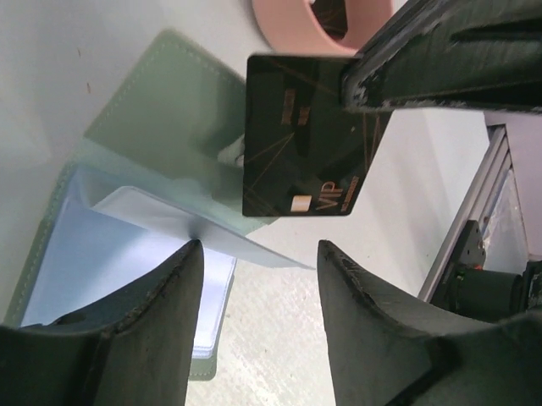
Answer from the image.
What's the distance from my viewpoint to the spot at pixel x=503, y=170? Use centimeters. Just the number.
58.2
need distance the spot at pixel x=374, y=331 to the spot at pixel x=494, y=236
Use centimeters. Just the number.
56.2
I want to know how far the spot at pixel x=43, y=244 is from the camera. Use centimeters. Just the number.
14.5
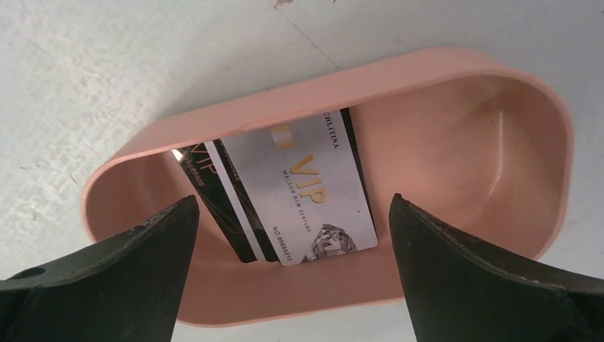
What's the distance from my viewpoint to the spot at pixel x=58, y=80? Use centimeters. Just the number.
15.7
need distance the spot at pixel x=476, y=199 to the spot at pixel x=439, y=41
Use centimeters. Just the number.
8.1
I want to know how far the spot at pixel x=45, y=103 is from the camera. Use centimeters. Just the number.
16.3
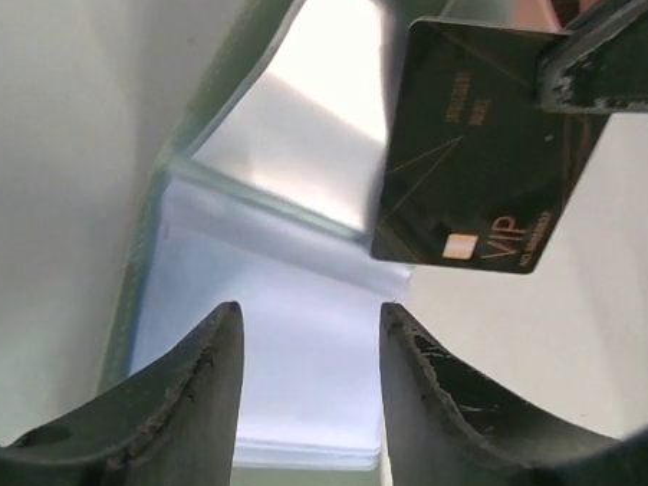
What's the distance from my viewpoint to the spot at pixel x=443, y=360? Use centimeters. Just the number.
10.4
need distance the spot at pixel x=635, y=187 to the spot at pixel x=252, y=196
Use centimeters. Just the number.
25.6
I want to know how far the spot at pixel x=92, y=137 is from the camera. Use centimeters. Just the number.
15.2
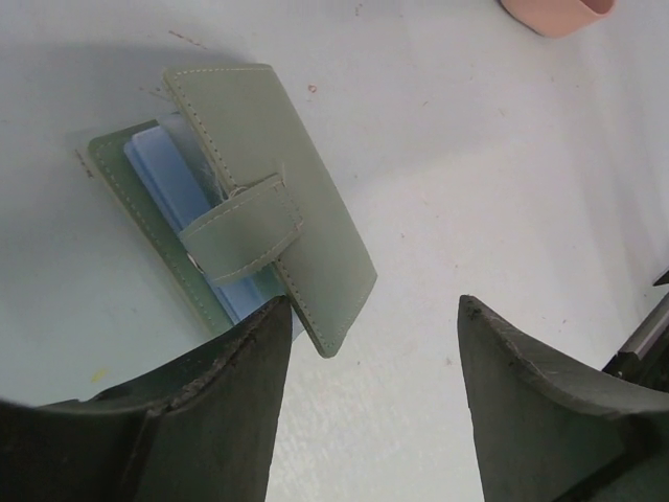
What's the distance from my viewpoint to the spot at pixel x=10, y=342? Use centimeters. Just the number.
15.4
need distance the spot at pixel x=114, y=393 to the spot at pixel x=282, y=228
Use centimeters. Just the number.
8.2
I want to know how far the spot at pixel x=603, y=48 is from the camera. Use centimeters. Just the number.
38.0
